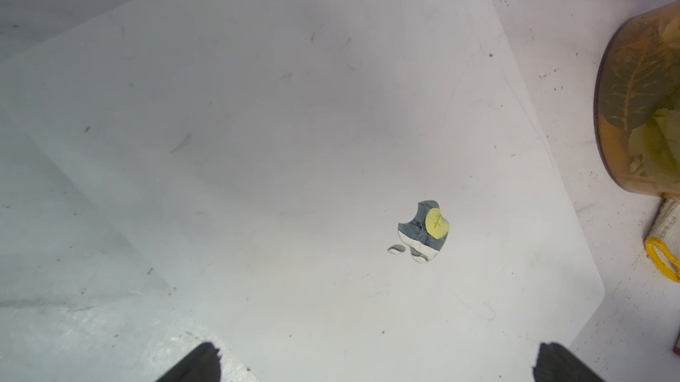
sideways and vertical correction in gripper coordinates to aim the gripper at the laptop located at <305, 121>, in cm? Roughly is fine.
4 to the left, 4 up
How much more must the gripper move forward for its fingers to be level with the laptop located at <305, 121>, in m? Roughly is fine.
0.09
